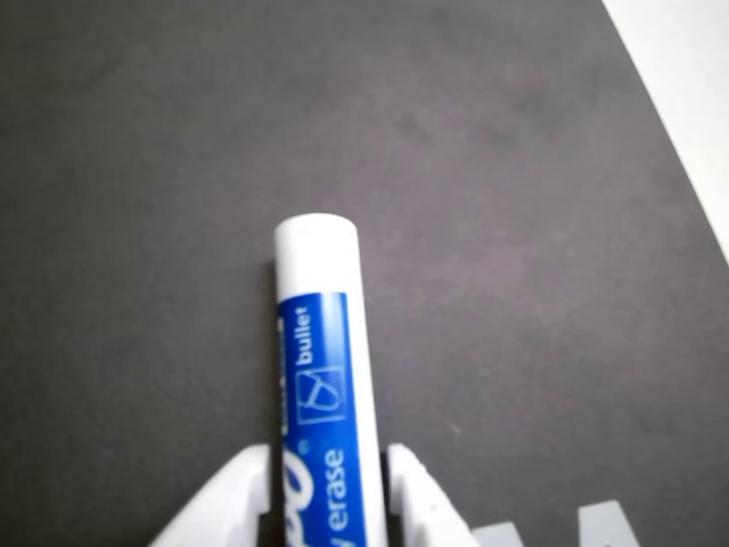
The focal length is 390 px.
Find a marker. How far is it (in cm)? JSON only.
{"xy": [333, 475], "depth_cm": 6.4}
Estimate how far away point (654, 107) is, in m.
0.104
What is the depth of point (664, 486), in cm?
8.1
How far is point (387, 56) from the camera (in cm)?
10.0
